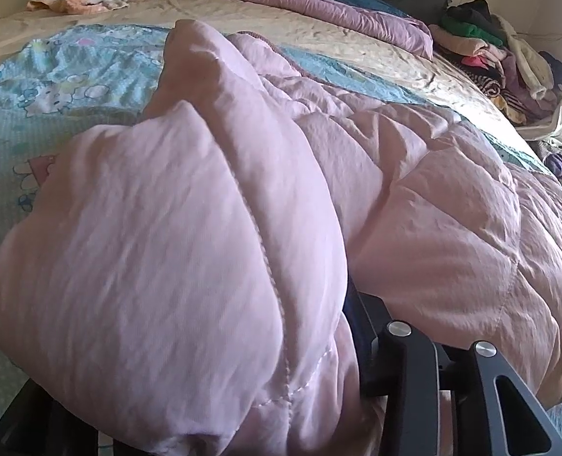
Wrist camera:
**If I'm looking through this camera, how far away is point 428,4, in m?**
~1.398 meters

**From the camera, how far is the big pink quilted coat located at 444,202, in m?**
~0.128 meters

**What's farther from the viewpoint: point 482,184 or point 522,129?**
point 522,129

